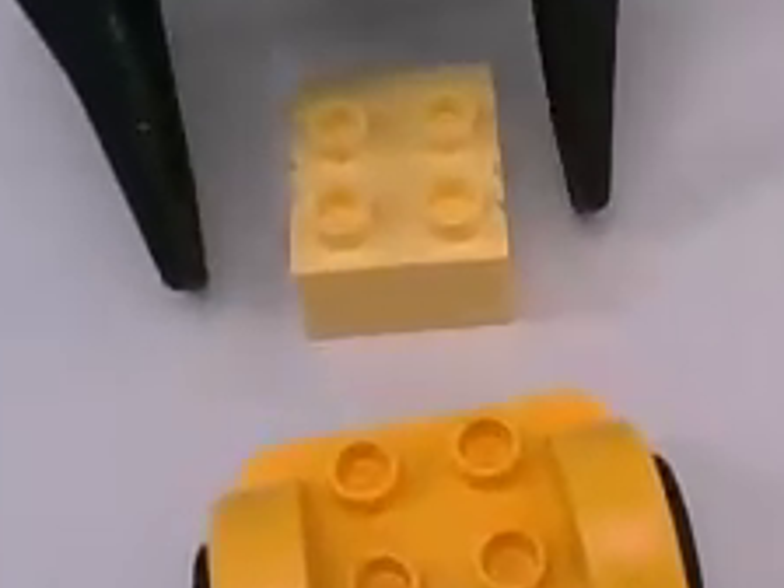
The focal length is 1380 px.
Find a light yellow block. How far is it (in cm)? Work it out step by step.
Location: (393, 166)
Opposite edges: (382, 78), (409, 332)
Size in the image = √((409 - 382)² + (332 - 78)²) = 255 px
Physical size ≈ 4.0 cm
Distance = focal length × physical size / size in the image = 1380 × 4.0 / 255 = 21.6 cm
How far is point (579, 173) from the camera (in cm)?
21.2
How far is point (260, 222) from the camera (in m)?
0.224
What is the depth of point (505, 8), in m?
0.248
